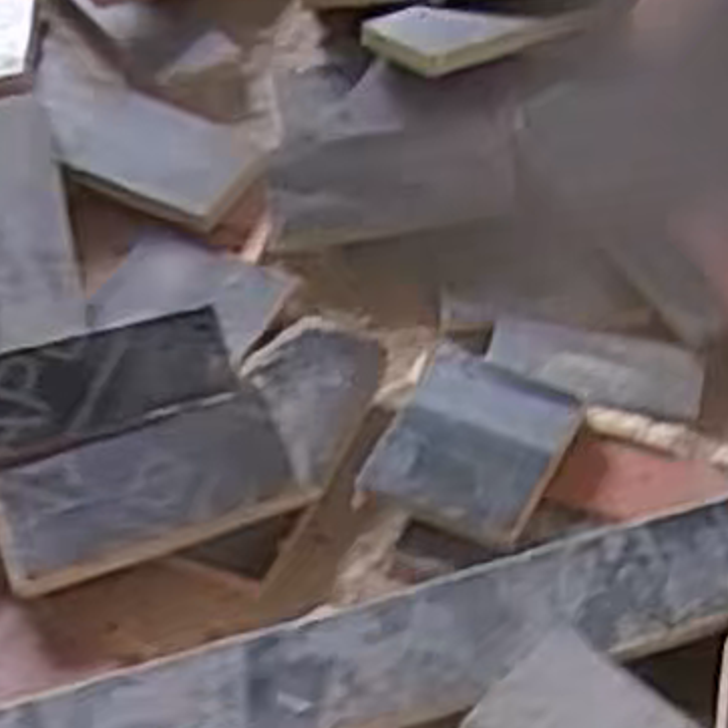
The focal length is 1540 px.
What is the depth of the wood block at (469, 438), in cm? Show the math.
Opposite edges: (504, 371), (421, 526)
Physical size: about 8.9 cm
Apparent size = sqrt((504 - 421)^2 + (526 - 371)^2) = 176 px
Depth = focal length * physical size / apparent size = 1540 * 8.9 / 176 = 77.9 cm
